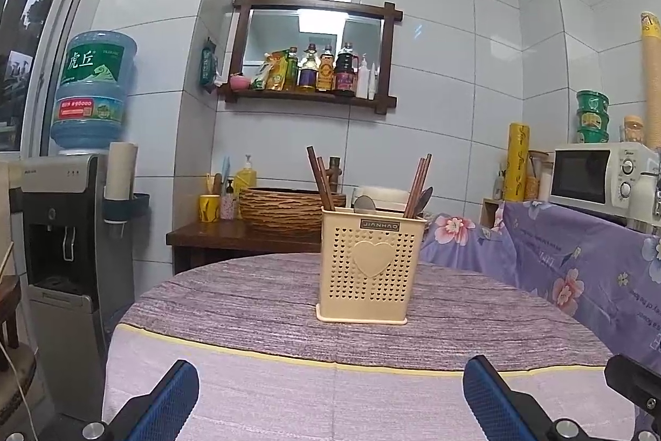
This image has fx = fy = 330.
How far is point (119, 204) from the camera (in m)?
0.80
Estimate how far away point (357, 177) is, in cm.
143.1
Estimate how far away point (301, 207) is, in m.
1.02
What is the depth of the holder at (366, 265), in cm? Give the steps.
Actual size ≈ 13.2 cm
Edges: (321, 263), (415, 270)
Size in pixels = sqrt((415 - 321)^2 + (270 - 263)^2) = 94 px
Distance = focal length * actual size / size in pixels = 330 * 13.2 / 94 = 46.3 cm
